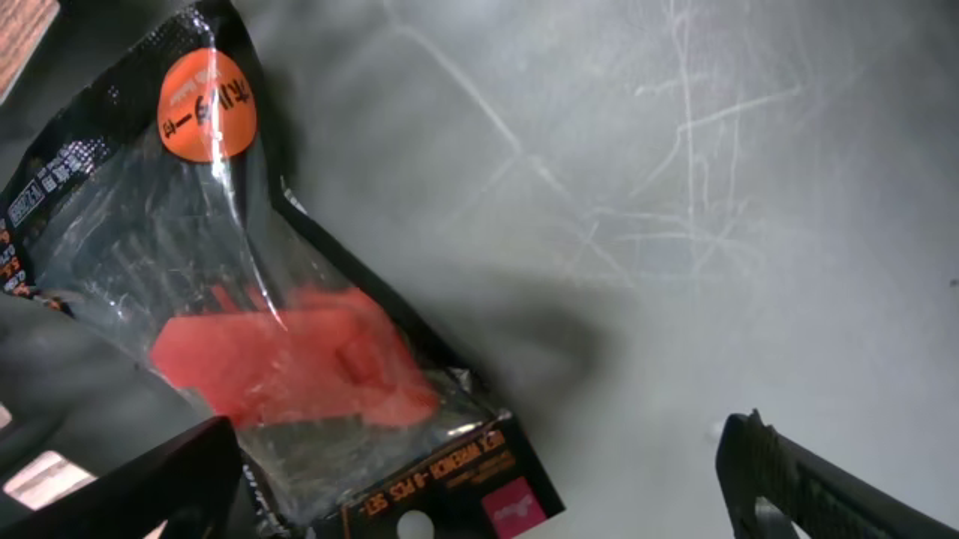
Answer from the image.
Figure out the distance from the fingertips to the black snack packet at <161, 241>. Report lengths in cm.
7.1 centimeters.

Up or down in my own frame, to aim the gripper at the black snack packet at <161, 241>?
Up.

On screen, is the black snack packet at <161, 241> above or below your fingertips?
Above.

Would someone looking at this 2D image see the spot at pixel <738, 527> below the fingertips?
Yes.

